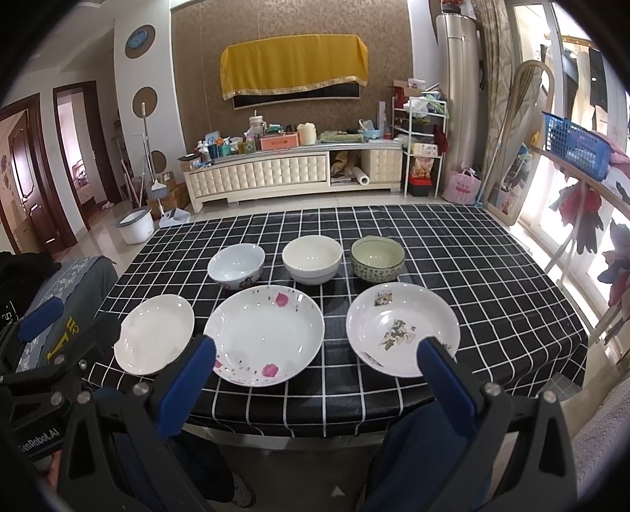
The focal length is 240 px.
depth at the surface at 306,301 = 1.3 feet
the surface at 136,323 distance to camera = 1.2 feet
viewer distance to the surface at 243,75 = 4.6 feet
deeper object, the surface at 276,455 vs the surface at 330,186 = the surface at 330,186
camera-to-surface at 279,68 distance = 4.6 feet
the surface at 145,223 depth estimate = 4.9 feet
